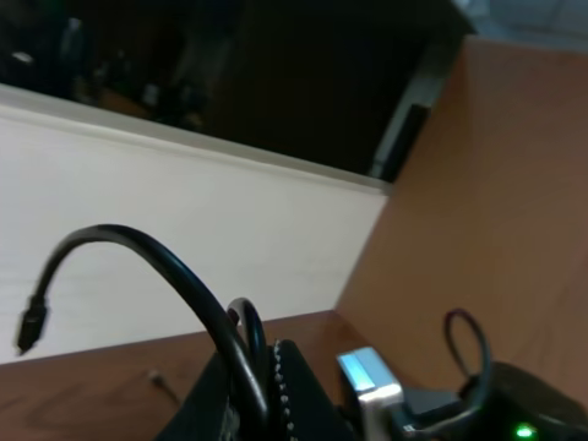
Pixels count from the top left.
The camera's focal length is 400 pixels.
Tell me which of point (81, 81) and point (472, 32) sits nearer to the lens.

Point (81, 81).

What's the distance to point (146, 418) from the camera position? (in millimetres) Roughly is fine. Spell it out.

Five hundred fifty-eight millimetres.

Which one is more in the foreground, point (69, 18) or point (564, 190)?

Point (69, 18).

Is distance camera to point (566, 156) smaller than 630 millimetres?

No.

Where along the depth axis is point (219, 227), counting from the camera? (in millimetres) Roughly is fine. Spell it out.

Six hundred ninety-six millimetres.

